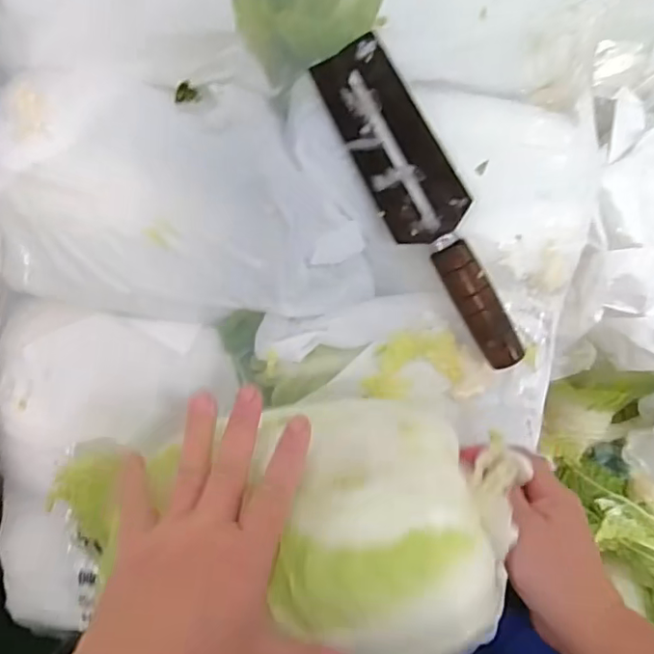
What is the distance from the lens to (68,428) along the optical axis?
1.492ft

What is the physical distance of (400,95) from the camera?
0.397m

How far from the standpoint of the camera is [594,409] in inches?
25.44

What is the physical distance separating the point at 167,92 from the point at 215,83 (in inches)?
1.33

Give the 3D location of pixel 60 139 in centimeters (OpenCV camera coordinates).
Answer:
(-18.2, -12.8, 38.7)

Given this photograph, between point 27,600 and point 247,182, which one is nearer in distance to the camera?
point 247,182

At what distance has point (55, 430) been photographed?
45.7 cm

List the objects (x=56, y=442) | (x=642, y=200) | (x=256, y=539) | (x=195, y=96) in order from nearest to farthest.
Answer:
1. (x=256, y=539)
2. (x=195, y=96)
3. (x=56, y=442)
4. (x=642, y=200)

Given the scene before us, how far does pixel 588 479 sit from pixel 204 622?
0.533 metres

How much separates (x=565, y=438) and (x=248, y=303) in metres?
0.433

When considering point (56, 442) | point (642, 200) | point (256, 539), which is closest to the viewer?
point (256, 539)

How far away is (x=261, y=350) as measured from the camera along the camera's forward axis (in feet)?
1.444

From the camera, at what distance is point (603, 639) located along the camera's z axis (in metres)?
0.297

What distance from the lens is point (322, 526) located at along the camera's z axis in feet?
0.993

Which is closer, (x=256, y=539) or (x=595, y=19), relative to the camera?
(x=256, y=539)

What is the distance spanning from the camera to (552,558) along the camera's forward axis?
1.073 ft

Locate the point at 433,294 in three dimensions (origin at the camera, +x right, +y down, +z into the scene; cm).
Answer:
(8.0, -2.4, 42.4)

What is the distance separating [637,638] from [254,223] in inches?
13.45

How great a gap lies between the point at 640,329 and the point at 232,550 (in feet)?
1.420

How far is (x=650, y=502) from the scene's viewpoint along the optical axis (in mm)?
637

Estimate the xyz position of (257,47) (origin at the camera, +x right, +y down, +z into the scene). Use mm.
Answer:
(-49, -195, 396)

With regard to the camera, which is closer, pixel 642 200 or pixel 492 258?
pixel 492 258

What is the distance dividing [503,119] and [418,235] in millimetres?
103
